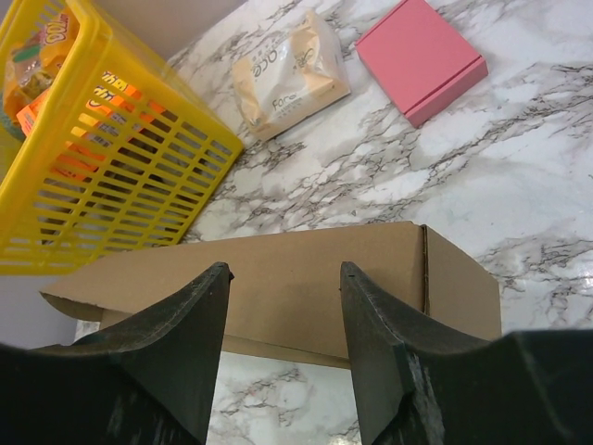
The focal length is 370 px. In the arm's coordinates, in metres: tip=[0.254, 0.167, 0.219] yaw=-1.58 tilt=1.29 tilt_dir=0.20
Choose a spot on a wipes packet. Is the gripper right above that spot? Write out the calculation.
Wipes packet: pixel (291, 78)
Spot straight below the gripper: (320, 282)
Error right in the image ≈ -0.109 m
Error up in the image ≈ 0.266 m
Image right, in the arm's axes = (cos(yaw), sin(yaw)) = (cos(-1.58), sin(-1.58)) = (-0.009, -1.000)
Image up, in the arm's axes = (-sin(yaw), cos(yaw)) = (1.000, -0.009)
Move = error right × image right + error up × image up = -0.109 × (-0.009, -1.000) + 0.266 × (1.000, -0.009) = (0.267, 0.107) m
Target = tip + move = (0.254, 0.167) + (0.267, 0.107) = (0.521, 0.274) m
Length of the move = √(0.267² + 0.107²) = 0.288 m
Lined up (within 0.02 m)? 0.288 ≥ 0.02, so no
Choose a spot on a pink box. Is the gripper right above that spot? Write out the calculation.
Pink box: pixel (421, 60)
Spot straight below the gripper: (320, 282)
Error right in the image ≈ 0.026 m
Error up in the image ≈ 0.237 m
Image right, in the arm's axes = (cos(yaw), sin(yaw)) = (cos(-1.58), sin(-1.58)) = (-0.009, -1.000)
Image up, in the arm's axes = (-sin(yaw), cos(yaw)) = (1.000, -0.009)
Move = error right × image right + error up × image up = 0.026 × (-0.009, -1.000) + 0.237 × (1.000, -0.009) = (0.237, -0.028) m
Target = tip + move = (0.254, 0.167) + (0.237, -0.028) = (0.491, 0.139) m
Length of the move = √(0.237² + (-0.028)²) = 0.239 m
Lined up (within 0.02 m)? 0.239 ≥ 0.02, so no
